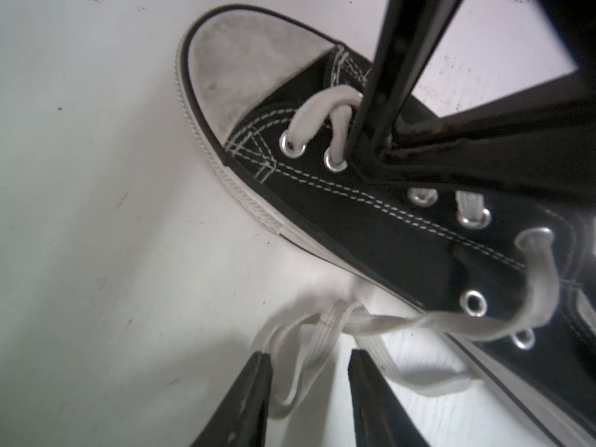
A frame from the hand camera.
Camera-to-pixel (318, 298) range (meters)?
Answer: 0.114 m
Camera-wise, pixel (353, 209) or pixel (181, 209), which is closer?
Answer: pixel (353, 209)
How far is pixel (570, 380) from pixel (353, 209) (meters)?
Answer: 0.089 m
Does pixel (142, 227) sit beyond the 0.083 m mark from the camera?
Answer: yep
how far apart pixel (310, 288) and pixel (142, 227)
(Unit: meters)
Answer: 0.082 m
Pixel (312, 370) is less than 0.2 m from camera, true?
Answer: yep
What is the depth value of pixel (570, 380) (meters)?
Answer: 0.078 m
Along the viewing direction, how far away is pixel (310, 288) (meters)?
Answer: 0.115 m
